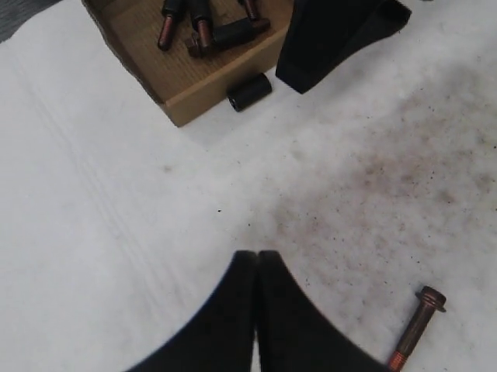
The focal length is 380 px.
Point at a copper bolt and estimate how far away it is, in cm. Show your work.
Position in the image: (432, 300)
Edges: (393, 352), (438, 292)
Size in pixels = sqrt((438 - 393)**2 + (352 - 292)**2) = 75 px
Physical size ~ 5.0 cm
Depth = focal length * physical size / size in pixels = 380 * 5.0 / 75 = 25.3 cm
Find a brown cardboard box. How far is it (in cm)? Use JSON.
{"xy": [200, 87], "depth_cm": 28.5}
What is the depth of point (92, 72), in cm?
33.8
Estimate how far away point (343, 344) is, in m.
0.069
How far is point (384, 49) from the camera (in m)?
0.331
